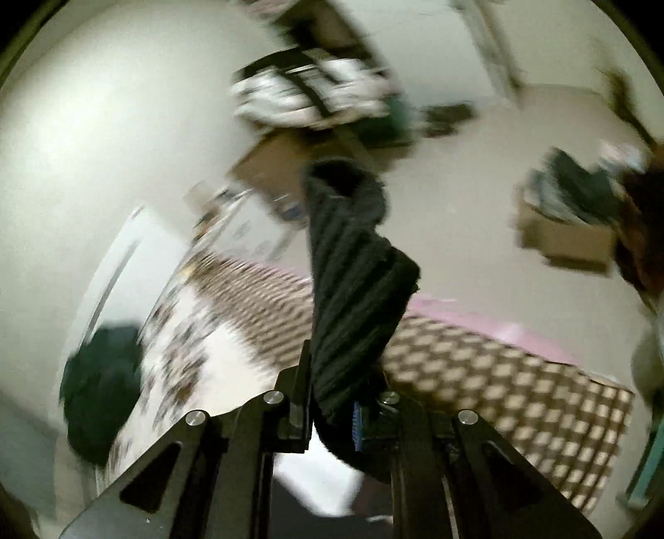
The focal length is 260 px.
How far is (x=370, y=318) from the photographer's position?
0.075 m

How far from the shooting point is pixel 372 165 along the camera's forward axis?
1509 mm

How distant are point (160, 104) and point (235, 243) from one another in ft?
3.922

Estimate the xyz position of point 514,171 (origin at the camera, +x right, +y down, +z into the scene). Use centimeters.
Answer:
(80.6, -47.7, 83.6)

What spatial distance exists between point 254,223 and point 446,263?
1021 millimetres

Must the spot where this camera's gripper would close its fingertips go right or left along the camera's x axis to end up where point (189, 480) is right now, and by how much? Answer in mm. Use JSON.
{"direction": "left", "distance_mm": 37}

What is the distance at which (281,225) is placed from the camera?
1.503 metres

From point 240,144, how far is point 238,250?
2.813ft

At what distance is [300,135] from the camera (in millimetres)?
1378

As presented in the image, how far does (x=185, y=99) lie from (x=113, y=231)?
1020mm

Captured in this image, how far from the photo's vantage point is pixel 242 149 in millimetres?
1594

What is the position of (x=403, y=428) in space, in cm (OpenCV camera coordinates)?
(2.2, 4.4, 6.5)

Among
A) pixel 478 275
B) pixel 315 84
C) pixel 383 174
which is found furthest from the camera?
pixel 383 174

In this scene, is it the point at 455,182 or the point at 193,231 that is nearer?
the point at 455,182

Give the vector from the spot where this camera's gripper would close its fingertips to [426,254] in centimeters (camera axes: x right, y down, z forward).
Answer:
(35.3, -13.4, 77.3)

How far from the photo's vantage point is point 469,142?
1.118 metres

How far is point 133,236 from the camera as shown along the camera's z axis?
1.141 m

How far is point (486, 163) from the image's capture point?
3.148 ft

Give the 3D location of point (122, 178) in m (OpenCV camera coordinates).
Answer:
(-1.269, -0.630, 1.093)

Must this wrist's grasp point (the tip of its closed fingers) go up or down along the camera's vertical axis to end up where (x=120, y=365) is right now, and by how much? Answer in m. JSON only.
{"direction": "down", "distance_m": 0.385}

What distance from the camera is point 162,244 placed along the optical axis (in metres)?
1.266

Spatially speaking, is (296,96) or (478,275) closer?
(478,275)

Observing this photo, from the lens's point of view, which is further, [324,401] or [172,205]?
[172,205]

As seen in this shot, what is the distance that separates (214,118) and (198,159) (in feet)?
1.124

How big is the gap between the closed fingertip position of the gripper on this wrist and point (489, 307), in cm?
70.3

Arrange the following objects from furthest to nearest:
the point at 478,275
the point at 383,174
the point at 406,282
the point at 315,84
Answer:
the point at 383,174
the point at 315,84
the point at 478,275
the point at 406,282

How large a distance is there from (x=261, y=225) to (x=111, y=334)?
1.117 metres
